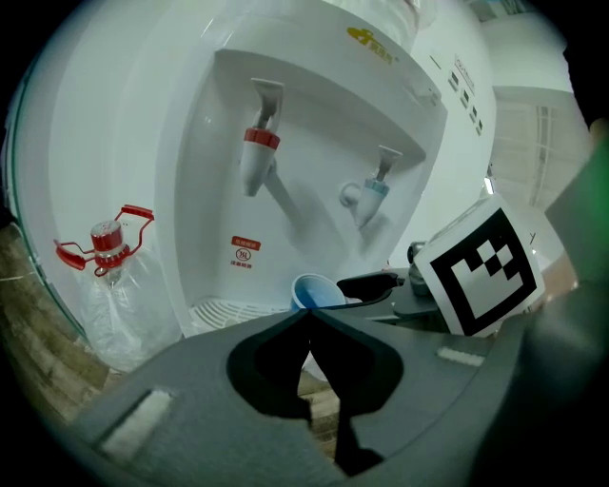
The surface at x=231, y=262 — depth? 17.3 cm
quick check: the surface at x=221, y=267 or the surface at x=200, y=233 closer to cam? the surface at x=200, y=233
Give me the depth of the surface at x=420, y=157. 13.4 cm
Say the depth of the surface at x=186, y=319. 16.6 cm
